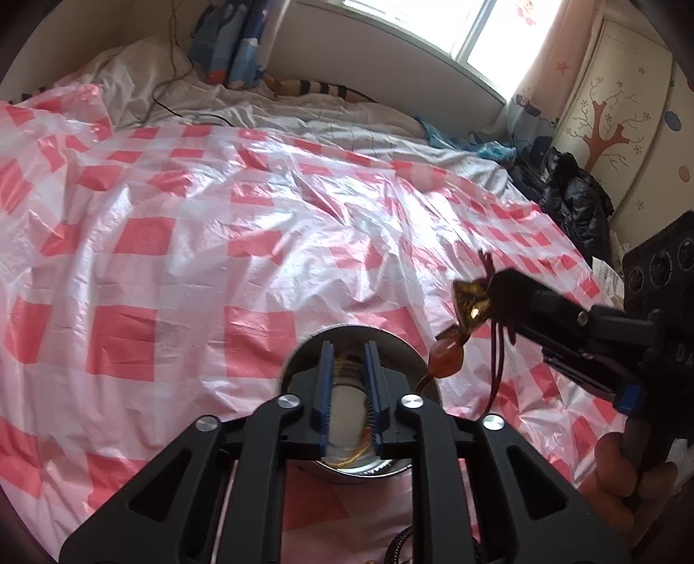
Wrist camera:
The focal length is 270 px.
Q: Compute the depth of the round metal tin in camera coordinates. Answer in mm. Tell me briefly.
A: About 178 mm.
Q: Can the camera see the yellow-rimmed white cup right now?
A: No.
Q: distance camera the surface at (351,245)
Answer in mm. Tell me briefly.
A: Estimated at 312 mm.
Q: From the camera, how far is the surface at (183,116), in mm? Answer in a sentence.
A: That's 430 mm.
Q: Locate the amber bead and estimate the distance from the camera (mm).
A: (447,358), 106 mm
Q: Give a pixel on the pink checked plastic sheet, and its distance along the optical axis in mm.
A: (174,243), 207 mm
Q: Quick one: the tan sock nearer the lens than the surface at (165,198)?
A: The camera can't see the tan sock from here.
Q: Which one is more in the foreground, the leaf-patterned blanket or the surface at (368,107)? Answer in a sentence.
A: I don't see any leaf-patterned blanket in this image.
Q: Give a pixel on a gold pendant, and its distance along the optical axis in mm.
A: (471,304), 94 mm
